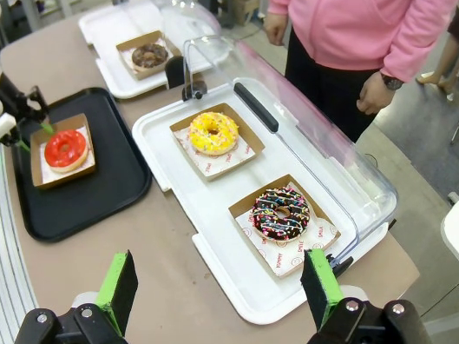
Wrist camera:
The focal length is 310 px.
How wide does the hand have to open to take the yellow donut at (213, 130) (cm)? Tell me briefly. About 9.2 centimeters, judging by the image.
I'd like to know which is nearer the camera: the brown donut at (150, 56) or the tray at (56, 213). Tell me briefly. Should be the tray.
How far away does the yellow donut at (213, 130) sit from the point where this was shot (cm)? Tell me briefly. 60.3 centimeters.
